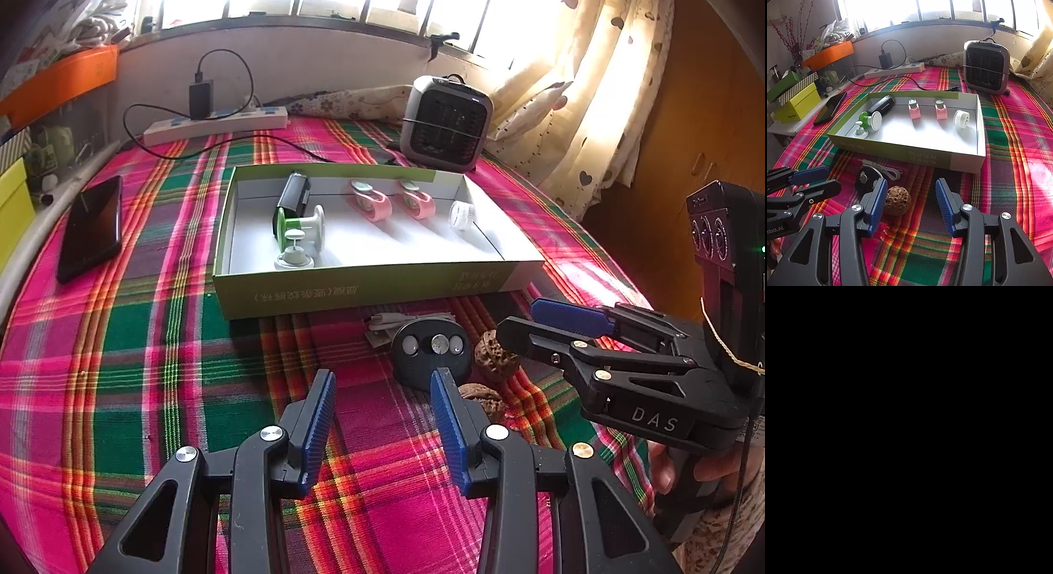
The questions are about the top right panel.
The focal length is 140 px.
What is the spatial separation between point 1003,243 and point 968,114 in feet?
0.608

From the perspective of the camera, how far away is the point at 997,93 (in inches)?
10.38

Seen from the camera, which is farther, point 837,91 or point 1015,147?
point 837,91

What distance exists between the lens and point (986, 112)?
0.770ft

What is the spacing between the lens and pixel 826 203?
0.153 m

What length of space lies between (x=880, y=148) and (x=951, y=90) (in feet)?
0.785

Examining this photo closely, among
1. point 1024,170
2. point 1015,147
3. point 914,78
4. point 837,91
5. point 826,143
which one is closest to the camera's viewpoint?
point 1024,170

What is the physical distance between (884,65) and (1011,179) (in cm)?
56.4

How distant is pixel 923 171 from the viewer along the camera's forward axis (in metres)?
0.169

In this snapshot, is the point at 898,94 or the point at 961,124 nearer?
the point at 961,124

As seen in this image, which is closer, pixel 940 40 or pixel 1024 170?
pixel 1024 170

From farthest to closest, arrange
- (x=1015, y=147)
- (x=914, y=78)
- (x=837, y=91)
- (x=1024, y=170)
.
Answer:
(x=837, y=91) > (x=914, y=78) > (x=1015, y=147) > (x=1024, y=170)

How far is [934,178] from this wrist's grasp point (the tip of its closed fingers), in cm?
4.2

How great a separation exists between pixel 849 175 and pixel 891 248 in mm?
120

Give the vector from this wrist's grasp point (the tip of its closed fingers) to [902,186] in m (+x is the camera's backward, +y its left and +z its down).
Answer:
(-0.032, 0.011, 0.011)

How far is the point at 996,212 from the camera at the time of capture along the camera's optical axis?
11.2cm

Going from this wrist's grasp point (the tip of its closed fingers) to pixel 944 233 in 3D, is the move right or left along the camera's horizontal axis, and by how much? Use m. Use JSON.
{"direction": "right", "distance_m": 0.034}

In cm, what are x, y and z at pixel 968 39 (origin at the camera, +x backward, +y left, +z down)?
(-39.8, -23.9, -43.1)

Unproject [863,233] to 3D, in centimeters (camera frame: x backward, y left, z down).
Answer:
(-6.2, 2.7, 5.2)

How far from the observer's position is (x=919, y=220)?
0.413ft

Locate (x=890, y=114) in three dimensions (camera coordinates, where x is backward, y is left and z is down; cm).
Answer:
(-27.3, 4.0, -6.0)

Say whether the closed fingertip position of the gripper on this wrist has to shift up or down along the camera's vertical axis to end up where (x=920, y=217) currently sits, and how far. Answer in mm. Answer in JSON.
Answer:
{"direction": "down", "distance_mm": 38}

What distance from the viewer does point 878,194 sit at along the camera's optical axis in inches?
3.65

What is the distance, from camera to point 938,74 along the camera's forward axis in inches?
16.70

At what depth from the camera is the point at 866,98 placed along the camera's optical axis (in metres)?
0.291

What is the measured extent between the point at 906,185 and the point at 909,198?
0.093 ft

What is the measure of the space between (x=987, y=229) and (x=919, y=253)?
0.251 feet
